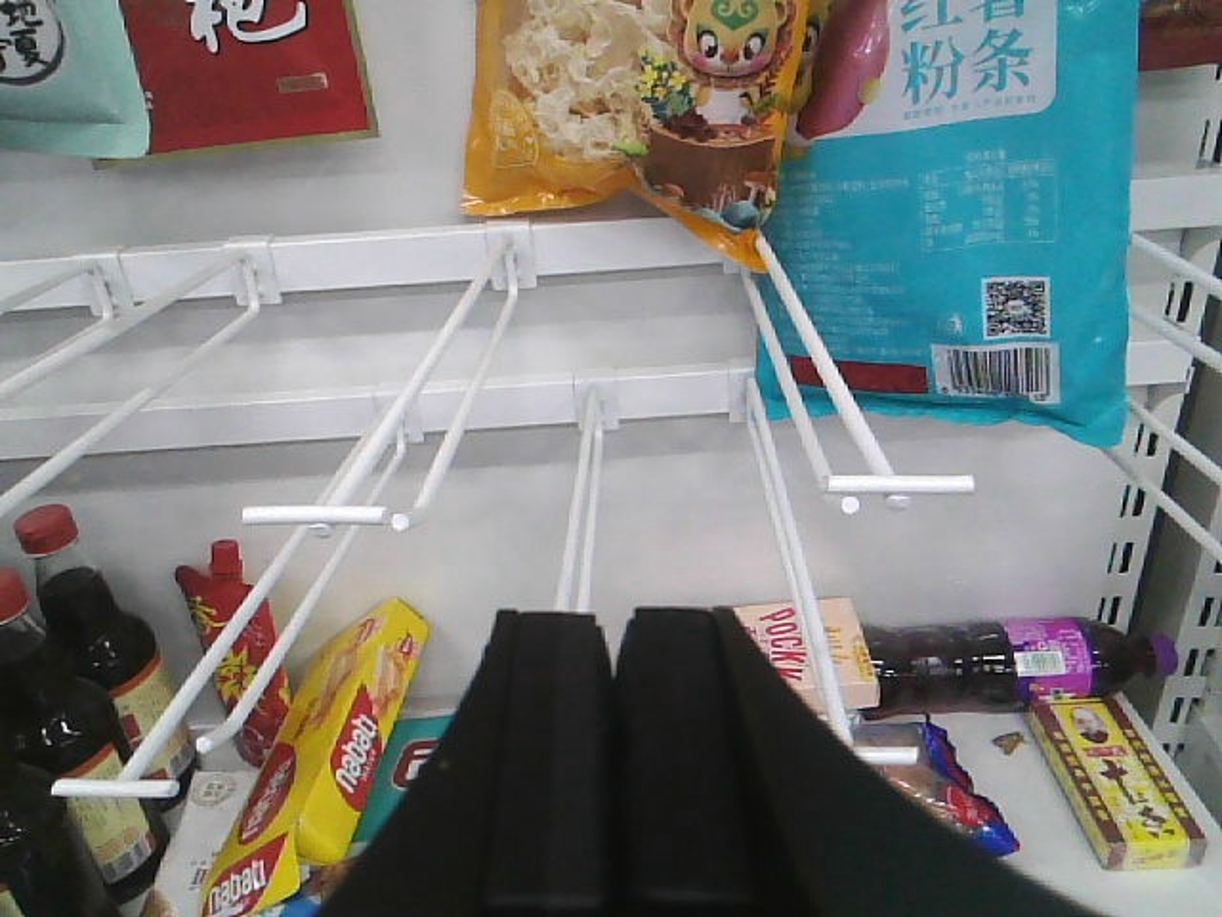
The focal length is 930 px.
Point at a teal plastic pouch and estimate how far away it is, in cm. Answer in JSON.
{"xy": [948, 230], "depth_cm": 43.8}
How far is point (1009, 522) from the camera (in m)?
0.667
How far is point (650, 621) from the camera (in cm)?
11.4
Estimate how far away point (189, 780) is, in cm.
65.5
